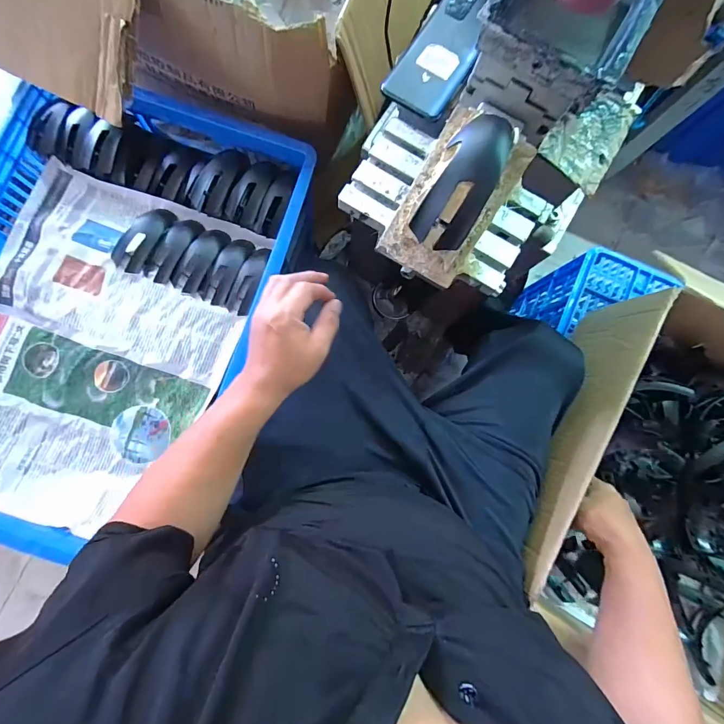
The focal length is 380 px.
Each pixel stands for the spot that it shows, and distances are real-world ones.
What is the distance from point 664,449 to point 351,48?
722 millimetres

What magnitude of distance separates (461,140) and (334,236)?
65.4 centimetres

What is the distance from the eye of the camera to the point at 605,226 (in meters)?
1.300

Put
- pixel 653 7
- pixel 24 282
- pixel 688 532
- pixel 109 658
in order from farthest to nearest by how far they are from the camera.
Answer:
pixel 688 532
pixel 24 282
pixel 653 7
pixel 109 658

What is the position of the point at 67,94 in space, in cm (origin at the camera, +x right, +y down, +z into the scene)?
(-38.7, -35.2, 46.0)

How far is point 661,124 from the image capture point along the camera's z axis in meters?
0.972

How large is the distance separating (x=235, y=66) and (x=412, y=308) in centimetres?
67.2

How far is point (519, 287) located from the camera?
1.018 metres

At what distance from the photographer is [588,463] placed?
21.53 inches

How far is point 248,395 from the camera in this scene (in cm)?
39.7

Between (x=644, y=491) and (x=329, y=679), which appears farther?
(x=644, y=491)

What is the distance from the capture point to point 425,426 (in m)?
0.538

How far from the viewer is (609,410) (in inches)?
21.94

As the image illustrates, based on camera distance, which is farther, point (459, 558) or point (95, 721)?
point (459, 558)

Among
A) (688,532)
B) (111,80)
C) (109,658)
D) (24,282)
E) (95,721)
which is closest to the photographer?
(95,721)

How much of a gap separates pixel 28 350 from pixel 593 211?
63.73 inches

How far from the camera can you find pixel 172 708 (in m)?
0.178

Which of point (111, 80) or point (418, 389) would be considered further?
point (418, 389)

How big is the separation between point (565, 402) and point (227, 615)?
52.1 centimetres

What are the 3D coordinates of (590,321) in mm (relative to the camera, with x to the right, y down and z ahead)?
(403, -76, 704)

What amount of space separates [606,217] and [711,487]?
3.247ft

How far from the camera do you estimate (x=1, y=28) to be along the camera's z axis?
42.0 cm

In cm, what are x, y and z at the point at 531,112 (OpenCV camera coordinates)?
(17.0, -25.5, 38.7)
